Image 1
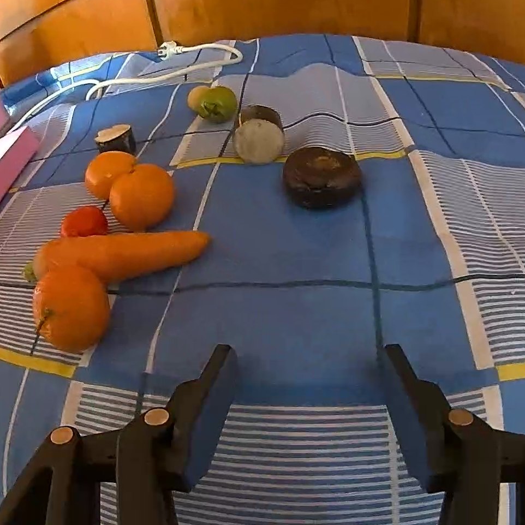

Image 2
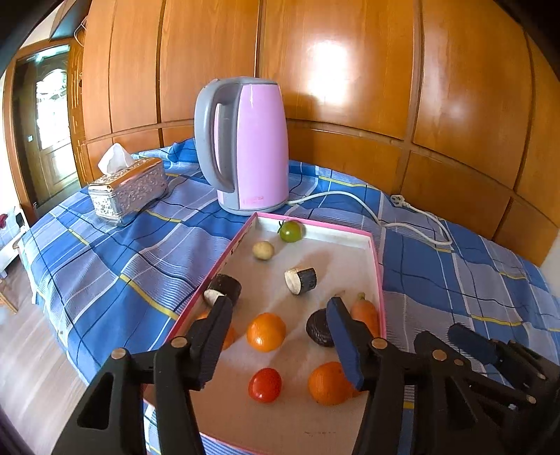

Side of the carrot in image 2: right.
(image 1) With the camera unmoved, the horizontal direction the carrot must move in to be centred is right.
